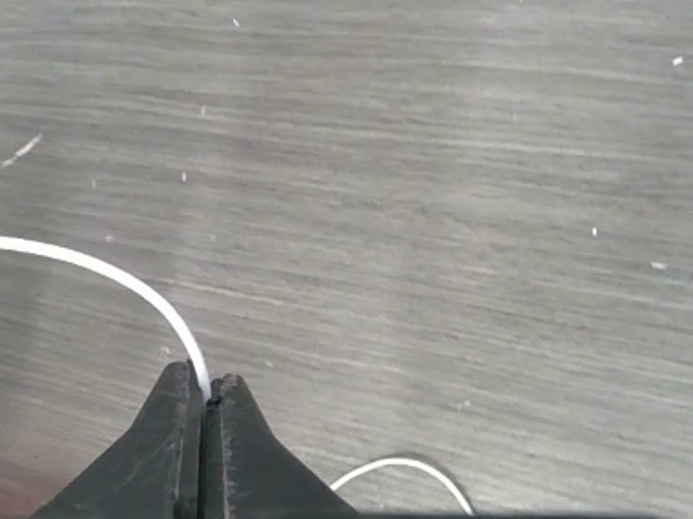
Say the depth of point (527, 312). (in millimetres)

roughly 276 millimetres

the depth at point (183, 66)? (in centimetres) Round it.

roughly 32 centimetres

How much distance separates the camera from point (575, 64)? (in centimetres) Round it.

roughly 28 centimetres

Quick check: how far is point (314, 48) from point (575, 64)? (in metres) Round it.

roughly 0.09 metres

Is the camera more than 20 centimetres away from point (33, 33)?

yes

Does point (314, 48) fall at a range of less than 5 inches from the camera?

no

